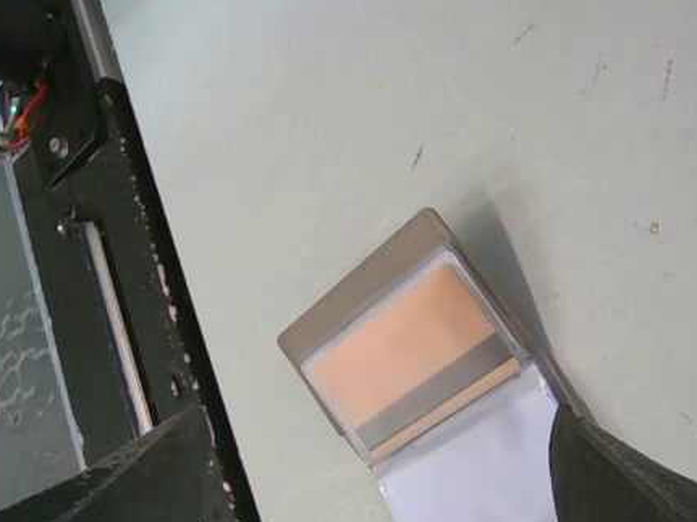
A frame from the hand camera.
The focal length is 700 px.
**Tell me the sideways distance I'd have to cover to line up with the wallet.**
2.5 centimetres right

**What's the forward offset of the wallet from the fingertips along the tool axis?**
9.8 centimetres

